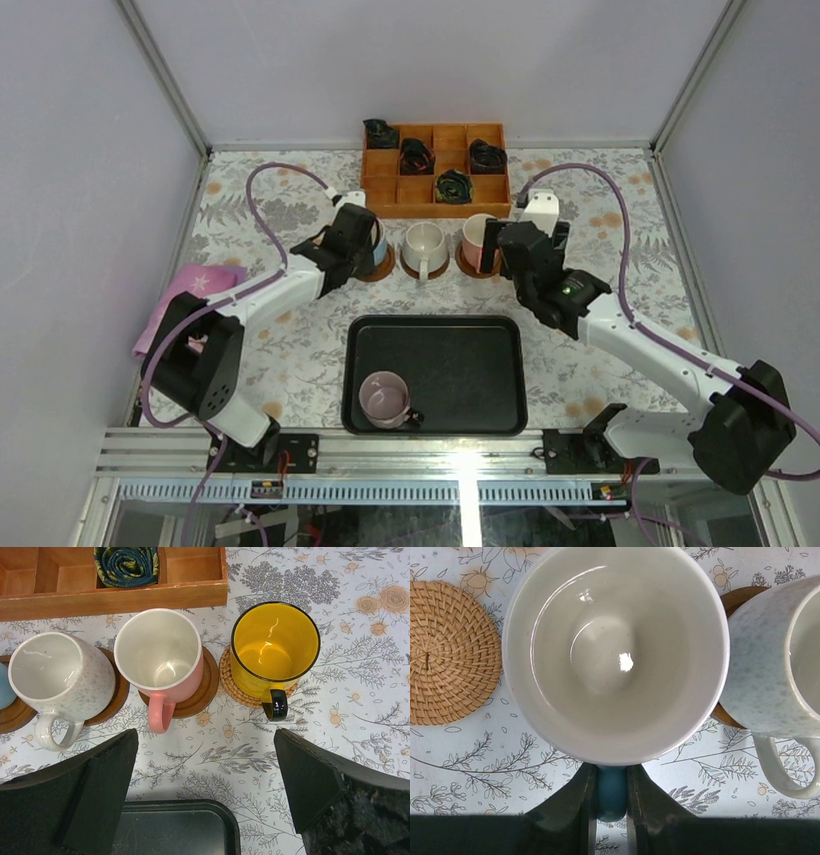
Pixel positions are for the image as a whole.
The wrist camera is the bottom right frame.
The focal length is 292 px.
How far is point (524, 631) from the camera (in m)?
0.106
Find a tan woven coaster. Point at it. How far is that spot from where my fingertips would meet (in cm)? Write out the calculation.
Where the fingertips would meet: at (611, 761), depth ≈ 14.9 cm
Tan woven coaster: at (434, 653), depth ≈ 19.8 cm
Ahead = object depth - fingertip depth = 19.8 - 14.9 = 4.9 cm
Right of the fingertips ≈ -12.3 cm
Down from the fingertips ≈ -6.7 cm
Total distance = sqrt(ahead^2 + right^2 + down^2) = sqrt(4.9^2 + (-12.3)^2 + (-6.7)^2) = 14.8 cm
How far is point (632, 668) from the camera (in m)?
0.142
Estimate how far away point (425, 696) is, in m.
0.200
